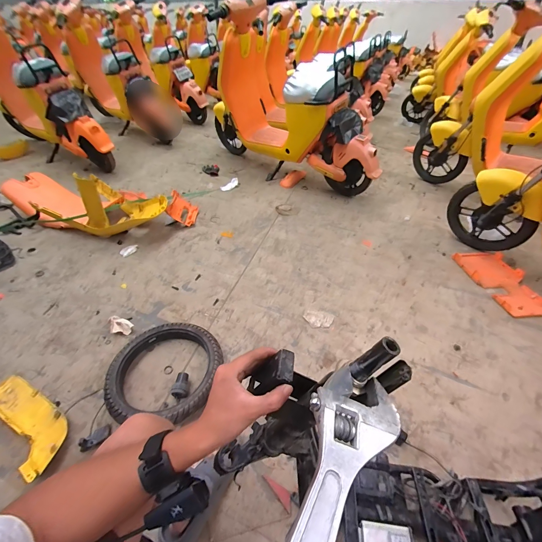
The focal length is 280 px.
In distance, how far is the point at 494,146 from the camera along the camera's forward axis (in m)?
1.750

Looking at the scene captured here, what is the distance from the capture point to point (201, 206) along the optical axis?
68.16 inches

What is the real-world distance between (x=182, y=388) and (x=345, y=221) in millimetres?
1287

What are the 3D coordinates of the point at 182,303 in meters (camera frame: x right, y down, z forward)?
(-0.372, 0.138, 1.178)

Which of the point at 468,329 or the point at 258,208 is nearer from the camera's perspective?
the point at 468,329

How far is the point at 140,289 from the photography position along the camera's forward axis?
121.1 centimetres

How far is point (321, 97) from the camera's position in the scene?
5.045ft

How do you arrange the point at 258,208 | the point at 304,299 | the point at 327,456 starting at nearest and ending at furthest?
the point at 327,456
the point at 304,299
the point at 258,208

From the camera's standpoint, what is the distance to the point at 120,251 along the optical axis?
1.379 meters

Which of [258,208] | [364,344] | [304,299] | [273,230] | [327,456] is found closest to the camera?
[327,456]

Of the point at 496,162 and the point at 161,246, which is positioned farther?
the point at 496,162

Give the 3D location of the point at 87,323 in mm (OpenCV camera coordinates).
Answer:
(-690, 198, 1051)

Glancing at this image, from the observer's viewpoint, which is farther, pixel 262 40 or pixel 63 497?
pixel 262 40

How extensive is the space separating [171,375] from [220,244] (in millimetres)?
731

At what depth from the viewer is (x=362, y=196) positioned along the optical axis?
195.9 centimetres

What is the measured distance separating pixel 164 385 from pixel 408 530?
74.4cm

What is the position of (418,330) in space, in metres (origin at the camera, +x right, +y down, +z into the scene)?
(0.579, 0.236, 1.099)

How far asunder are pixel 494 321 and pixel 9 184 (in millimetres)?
2314

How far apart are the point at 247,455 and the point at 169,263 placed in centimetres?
104.5

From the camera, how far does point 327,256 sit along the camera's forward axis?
1.445m

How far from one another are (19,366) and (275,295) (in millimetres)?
930

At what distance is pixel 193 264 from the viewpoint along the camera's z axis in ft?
4.481

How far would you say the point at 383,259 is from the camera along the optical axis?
1439 millimetres
